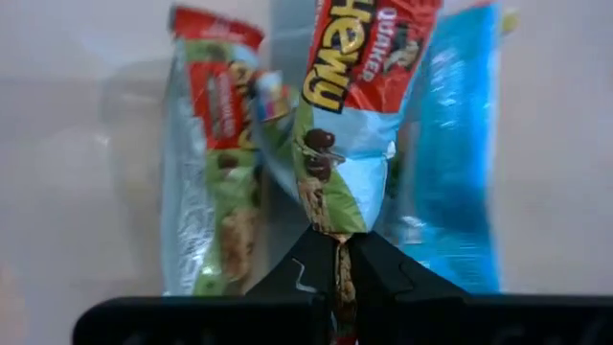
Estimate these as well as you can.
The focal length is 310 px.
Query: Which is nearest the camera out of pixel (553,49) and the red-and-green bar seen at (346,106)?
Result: red-and-green bar seen at (346,106)
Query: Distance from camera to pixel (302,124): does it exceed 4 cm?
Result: Yes.
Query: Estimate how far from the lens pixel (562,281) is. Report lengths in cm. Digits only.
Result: 17.8
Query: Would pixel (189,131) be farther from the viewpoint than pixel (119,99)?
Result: No.
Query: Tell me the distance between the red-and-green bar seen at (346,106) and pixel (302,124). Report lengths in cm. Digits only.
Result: 1.4
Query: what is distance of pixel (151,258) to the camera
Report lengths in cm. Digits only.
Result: 15.1
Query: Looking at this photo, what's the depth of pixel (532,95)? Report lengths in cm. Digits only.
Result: 15.7
